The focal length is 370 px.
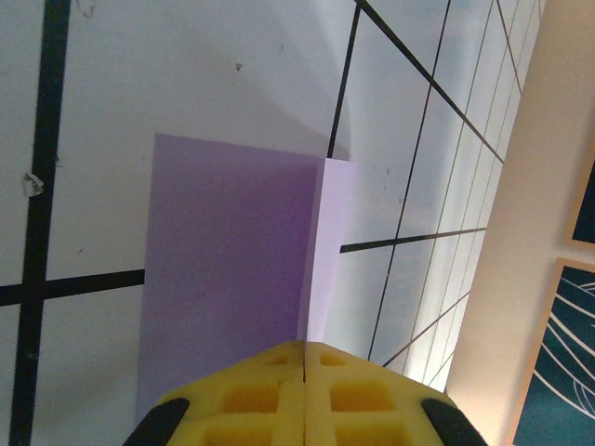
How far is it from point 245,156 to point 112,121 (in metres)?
0.041

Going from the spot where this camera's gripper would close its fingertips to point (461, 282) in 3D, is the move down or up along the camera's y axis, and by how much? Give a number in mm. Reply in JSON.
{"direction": "down", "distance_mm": 42}

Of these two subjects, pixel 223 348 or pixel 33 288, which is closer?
pixel 33 288

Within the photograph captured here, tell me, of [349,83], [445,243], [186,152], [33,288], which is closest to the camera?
[33,288]

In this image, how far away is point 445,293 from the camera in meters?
0.413

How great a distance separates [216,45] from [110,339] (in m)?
0.077

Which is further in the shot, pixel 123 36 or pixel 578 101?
pixel 578 101

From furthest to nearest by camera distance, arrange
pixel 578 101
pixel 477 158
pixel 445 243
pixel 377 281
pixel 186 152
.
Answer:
1. pixel 578 101
2. pixel 477 158
3. pixel 445 243
4. pixel 377 281
5. pixel 186 152

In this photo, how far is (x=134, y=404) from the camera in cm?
9.7

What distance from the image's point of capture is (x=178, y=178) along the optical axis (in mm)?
92

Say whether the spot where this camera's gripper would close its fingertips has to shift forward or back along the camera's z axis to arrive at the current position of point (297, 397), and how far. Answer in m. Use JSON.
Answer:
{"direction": "back", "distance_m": 0.029}

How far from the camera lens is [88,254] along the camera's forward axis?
7.8cm

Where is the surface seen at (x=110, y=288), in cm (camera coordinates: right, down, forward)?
(-4.3, 1.5, 8.4)

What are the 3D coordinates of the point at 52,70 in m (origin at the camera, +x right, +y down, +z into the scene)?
(-0.044, -0.028, 0.065)

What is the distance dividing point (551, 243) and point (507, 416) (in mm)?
295

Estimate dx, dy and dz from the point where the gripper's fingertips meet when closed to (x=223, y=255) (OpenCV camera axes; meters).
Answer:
(-0.023, -0.025, 0.017)

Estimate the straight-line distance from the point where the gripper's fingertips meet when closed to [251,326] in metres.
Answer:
0.040

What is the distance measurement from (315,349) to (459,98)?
261 millimetres

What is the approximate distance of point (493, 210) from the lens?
60.7 cm

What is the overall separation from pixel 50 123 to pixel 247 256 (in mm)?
67

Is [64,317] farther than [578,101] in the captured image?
No

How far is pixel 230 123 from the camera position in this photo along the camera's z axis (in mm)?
101

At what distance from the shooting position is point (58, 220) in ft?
0.235

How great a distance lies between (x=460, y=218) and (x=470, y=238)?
99mm

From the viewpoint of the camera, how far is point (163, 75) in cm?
8.2

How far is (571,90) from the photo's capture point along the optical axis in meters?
0.551

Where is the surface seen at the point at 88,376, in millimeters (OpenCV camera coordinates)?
(-48, 35, 85)
